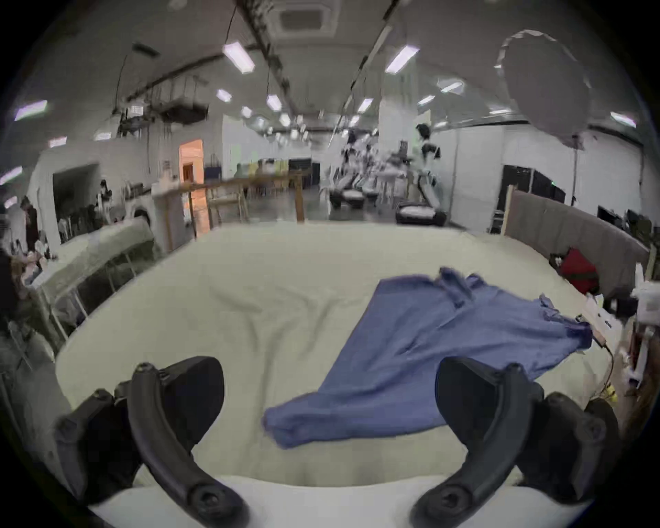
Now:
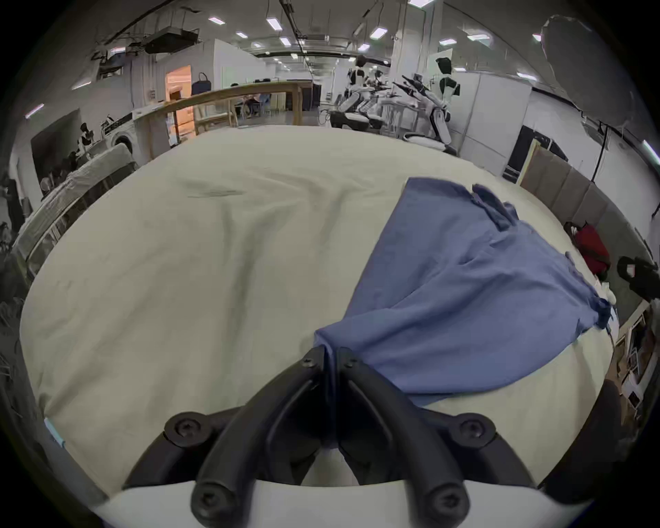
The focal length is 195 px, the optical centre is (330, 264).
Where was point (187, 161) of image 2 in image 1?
[209, 270]
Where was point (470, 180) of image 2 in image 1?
[439, 262]
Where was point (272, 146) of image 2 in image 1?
[274, 260]
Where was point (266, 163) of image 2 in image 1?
[270, 282]
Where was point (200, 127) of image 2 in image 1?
[212, 208]
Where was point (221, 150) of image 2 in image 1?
[235, 261]
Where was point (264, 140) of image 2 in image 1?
[268, 250]
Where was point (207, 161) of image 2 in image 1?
[226, 274]
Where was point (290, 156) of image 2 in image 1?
[287, 273]
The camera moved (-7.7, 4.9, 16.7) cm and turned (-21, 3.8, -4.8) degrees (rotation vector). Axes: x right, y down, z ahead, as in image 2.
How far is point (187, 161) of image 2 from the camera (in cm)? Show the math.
In image 1: (209, 270)
Lens distortion: too large to triangulate
Depth ≈ 40.6 cm
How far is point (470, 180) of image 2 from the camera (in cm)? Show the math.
In image 1: (439, 262)
Lens distortion: too large to triangulate
Depth ≈ 50.6 cm
